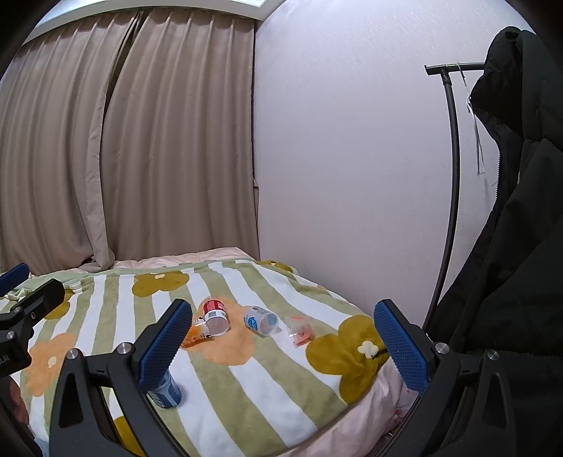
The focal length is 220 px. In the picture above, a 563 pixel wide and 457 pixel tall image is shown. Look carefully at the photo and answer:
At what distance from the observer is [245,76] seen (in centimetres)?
115.8

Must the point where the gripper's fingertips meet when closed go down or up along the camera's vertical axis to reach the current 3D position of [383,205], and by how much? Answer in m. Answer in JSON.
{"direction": "up", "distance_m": 0.147}

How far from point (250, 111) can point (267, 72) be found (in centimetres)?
29.3

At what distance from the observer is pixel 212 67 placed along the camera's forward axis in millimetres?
1043

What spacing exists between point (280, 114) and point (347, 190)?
0.609 meters

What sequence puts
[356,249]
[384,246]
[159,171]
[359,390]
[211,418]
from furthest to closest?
[159,171], [356,249], [384,246], [359,390], [211,418]

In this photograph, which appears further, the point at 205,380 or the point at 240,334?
the point at 240,334

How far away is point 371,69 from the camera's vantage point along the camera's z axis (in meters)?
0.544

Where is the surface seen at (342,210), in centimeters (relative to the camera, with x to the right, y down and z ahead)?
(22.8, -11.0, 78.9)

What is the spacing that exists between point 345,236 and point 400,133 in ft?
1.400

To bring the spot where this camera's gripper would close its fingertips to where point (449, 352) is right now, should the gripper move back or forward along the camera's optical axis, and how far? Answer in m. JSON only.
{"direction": "back", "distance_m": 0.072}

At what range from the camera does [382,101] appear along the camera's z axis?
21.78 inches

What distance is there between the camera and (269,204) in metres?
1.223

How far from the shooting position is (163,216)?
112.0 centimetres

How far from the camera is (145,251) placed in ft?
3.638

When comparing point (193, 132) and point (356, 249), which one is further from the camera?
point (193, 132)

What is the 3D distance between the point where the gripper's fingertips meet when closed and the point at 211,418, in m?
0.325

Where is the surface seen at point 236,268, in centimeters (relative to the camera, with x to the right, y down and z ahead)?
(-17.5, 11.0, 80.9)

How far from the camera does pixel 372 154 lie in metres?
0.639

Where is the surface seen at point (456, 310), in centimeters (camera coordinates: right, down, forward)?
(41.6, 16.9, 36.9)

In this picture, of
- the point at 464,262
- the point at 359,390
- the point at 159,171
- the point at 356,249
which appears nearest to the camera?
the point at 359,390

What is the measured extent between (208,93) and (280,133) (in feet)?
1.956

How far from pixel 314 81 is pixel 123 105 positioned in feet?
3.496

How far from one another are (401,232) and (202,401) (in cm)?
67.6

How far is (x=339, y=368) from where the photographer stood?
370 millimetres

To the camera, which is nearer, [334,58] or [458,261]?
[458,261]

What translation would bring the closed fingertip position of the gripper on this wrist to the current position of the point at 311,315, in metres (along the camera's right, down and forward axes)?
(0.079, 0.172, 0.444)
